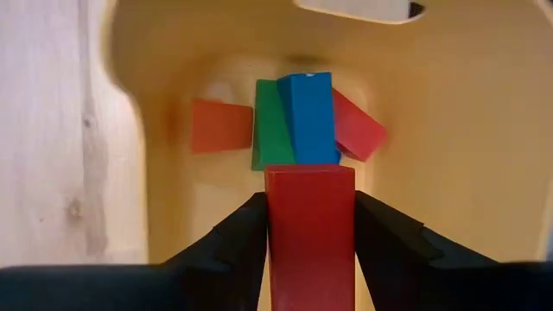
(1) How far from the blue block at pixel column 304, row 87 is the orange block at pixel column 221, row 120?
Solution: Approximately 5.8 centimeters.
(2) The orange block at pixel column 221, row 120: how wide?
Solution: Approximately 3.1 centimeters.
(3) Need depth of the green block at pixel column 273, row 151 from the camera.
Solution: Approximately 19.0 centimeters.
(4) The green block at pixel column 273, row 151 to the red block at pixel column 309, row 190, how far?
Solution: Approximately 10.2 centimeters.
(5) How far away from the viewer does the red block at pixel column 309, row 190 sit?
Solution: Approximately 9.0 centimeters.
